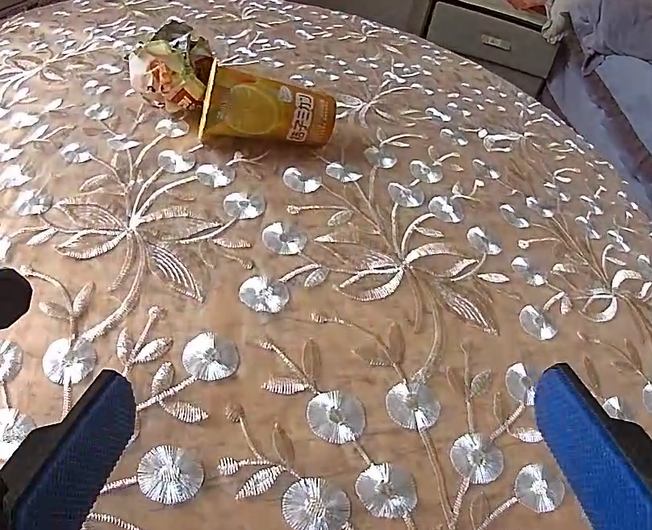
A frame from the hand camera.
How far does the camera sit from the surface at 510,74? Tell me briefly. Looks like 145.7 cm.
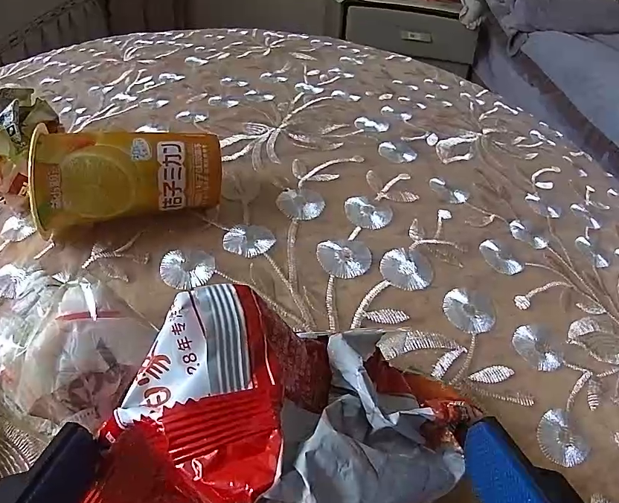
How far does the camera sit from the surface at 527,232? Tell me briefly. Looks like 23.0 cm.
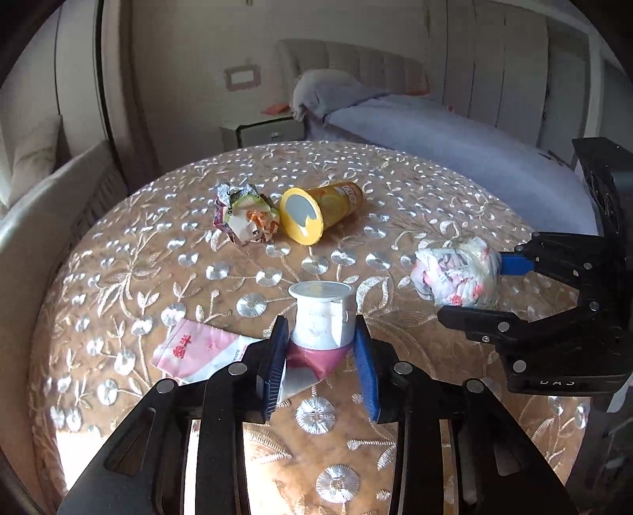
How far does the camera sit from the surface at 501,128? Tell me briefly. Looks like 207.3 cm.
